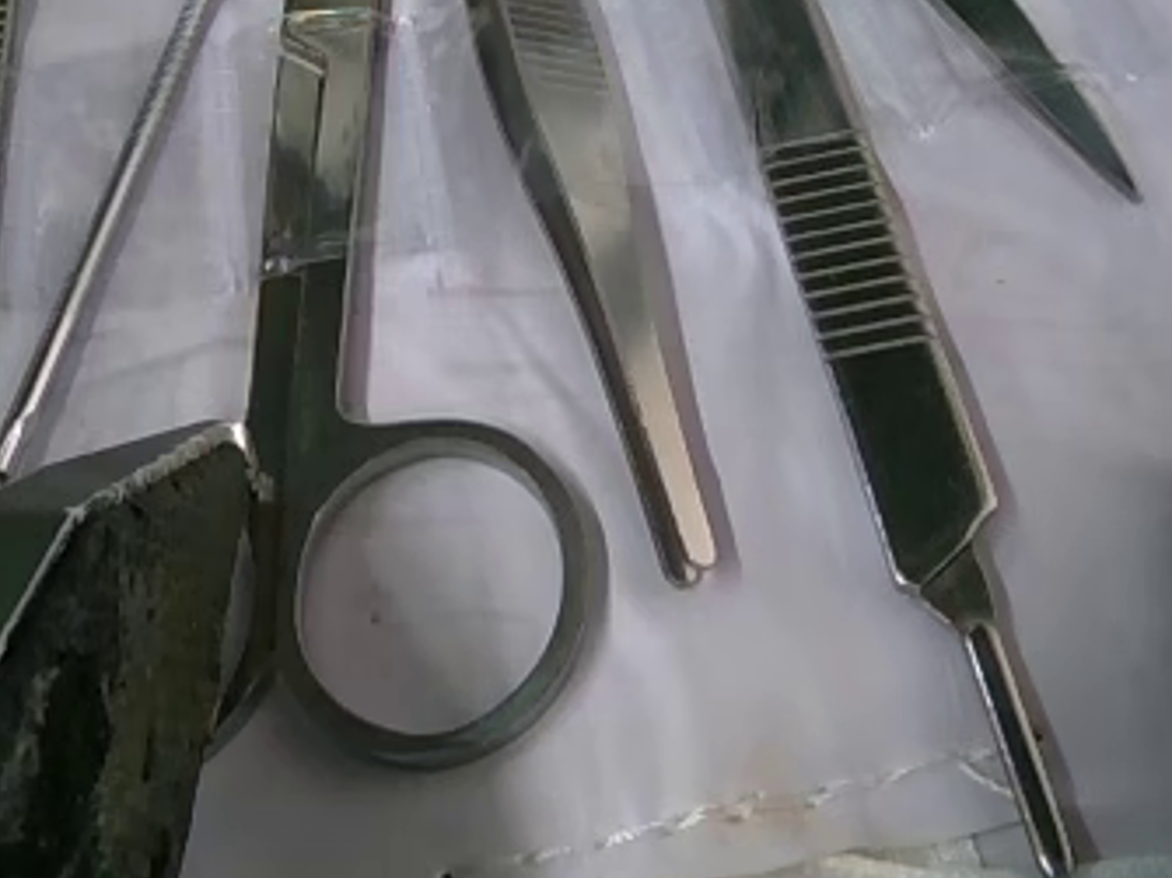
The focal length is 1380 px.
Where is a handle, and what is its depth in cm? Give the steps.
Location: (365, 452)
Endpoints: (431, 768), (441, 422)
Apparent size = sqrt((441 - 431)**2 + (768 - 422)**2) = 346 px
Actual size ~ 2.7 cm
Depth = focal length * actual size / apparent size = 1380 * 2.7 / 346 = 10.8 cm
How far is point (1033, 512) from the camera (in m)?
0.099
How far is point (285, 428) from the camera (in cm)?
10.8
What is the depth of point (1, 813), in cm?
6.2
